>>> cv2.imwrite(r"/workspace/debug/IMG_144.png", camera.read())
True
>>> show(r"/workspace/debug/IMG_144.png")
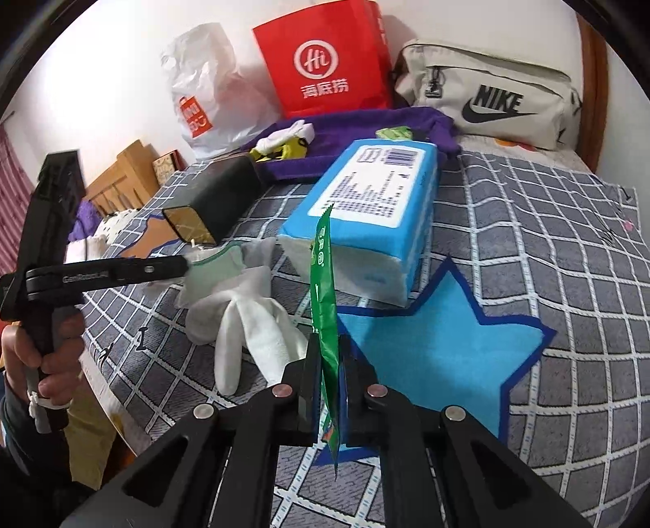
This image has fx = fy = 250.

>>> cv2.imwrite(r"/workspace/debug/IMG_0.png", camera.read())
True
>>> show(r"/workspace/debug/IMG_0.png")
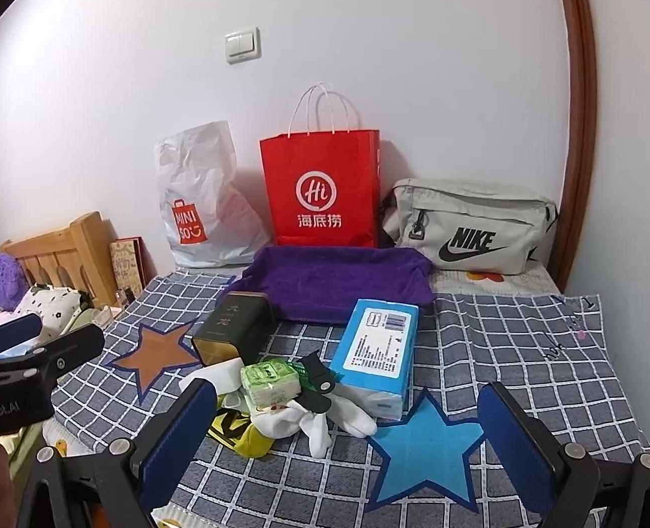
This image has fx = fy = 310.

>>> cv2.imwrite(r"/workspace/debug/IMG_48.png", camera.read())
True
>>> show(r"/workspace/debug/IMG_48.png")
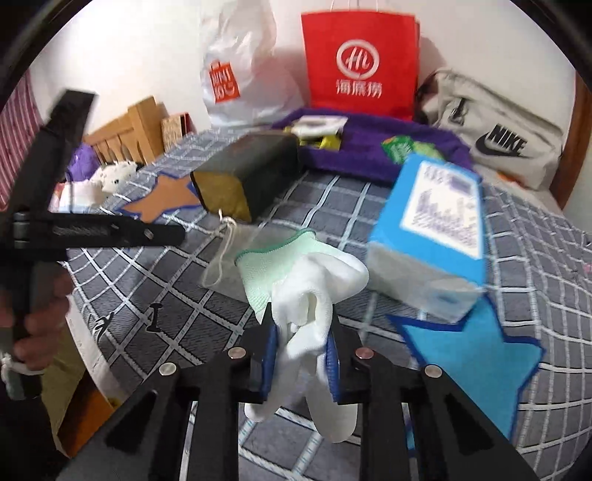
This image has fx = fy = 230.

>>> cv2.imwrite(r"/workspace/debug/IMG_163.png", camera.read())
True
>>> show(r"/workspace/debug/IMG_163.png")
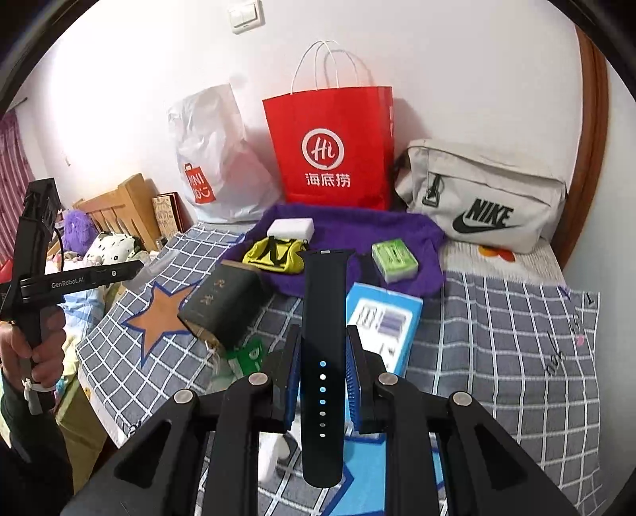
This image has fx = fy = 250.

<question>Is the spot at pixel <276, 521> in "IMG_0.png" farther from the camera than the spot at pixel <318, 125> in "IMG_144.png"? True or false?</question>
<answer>false</answer>
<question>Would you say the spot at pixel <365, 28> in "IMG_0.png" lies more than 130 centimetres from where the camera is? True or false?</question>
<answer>false</answer>
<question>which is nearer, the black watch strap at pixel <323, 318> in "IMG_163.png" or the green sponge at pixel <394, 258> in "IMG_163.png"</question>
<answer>the black watch strap</answer>
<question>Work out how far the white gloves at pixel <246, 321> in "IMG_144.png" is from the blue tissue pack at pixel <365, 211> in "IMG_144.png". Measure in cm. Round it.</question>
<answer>10 centimetres</answer>
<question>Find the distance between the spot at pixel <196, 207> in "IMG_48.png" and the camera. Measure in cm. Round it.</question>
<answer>27 centimetres</answer>
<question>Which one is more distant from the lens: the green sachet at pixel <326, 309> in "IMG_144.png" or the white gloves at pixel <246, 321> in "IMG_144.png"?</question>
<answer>the white gloves</answer>
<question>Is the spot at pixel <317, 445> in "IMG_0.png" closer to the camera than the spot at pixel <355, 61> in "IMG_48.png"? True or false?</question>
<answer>true</answer>
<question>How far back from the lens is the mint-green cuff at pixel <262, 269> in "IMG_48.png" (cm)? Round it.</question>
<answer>18 centimetres</answer>
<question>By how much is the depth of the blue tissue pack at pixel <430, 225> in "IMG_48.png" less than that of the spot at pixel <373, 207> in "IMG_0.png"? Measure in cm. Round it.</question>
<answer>48 centimetres</answer>
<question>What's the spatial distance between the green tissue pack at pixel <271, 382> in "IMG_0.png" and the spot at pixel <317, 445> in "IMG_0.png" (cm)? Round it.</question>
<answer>8 centimetres</answer>
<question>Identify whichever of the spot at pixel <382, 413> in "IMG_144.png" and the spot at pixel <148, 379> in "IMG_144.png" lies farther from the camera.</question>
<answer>the spot at pixel <148, 379> in "IMG_144.png"</answer>
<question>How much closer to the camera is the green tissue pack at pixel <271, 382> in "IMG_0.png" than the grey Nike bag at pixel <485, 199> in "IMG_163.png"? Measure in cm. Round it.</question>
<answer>5 centimetres</answer>
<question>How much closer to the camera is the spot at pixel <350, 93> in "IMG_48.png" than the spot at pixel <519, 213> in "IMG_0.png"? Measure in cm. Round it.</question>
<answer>16 centimetres</answer>
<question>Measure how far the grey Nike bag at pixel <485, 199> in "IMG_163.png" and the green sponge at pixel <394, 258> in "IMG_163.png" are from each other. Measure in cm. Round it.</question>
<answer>20 centimetres</answer>
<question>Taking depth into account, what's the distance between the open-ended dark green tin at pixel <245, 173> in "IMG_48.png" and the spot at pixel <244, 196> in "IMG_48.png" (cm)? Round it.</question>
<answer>2 centimetres</answer>
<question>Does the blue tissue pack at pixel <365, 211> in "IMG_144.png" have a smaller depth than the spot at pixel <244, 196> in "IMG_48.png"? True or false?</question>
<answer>true</answer>
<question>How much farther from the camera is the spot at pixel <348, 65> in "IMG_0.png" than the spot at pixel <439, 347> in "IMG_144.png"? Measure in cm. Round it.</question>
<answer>45 centimetres</answer>
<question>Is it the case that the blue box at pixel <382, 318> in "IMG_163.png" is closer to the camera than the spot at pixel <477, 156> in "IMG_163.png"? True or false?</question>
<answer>true</answer>
